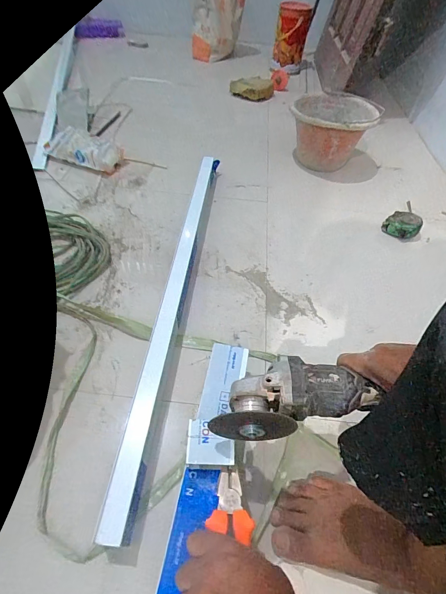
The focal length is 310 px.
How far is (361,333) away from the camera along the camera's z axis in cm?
64.1

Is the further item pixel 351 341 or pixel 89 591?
pixel 351 341

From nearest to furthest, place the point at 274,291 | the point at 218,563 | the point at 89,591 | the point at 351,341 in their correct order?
1. the point at 218,563
2. the point at 89,591
3. the point at 351,341
4. the point at 274,291

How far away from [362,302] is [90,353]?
1.863 ft

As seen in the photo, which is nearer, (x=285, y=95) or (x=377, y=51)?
(x=377, y=51)

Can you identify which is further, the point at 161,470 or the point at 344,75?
the point at 344,75

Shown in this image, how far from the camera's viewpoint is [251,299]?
67.9 centimetres

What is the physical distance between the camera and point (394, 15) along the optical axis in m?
0.992

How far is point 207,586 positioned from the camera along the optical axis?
0.295 m

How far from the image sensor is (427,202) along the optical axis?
3.073 feet

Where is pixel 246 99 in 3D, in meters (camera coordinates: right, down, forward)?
(0.098, -0.824, 1.312)

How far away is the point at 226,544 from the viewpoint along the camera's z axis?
0.321 m

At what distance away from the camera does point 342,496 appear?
1.428ft

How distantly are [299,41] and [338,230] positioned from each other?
1.185 meters

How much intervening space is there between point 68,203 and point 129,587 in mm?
795

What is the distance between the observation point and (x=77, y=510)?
43.1 cm

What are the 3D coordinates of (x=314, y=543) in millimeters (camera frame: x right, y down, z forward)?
(118, 318, 405)

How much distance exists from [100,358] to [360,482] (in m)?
0.448

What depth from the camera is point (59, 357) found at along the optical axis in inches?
22.26

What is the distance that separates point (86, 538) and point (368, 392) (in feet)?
1.344

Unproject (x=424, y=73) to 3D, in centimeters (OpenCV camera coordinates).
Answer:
(74.3, -82.3, 116.0)

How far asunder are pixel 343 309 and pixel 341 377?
32.9 cm

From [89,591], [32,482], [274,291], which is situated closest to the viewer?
[89,591]
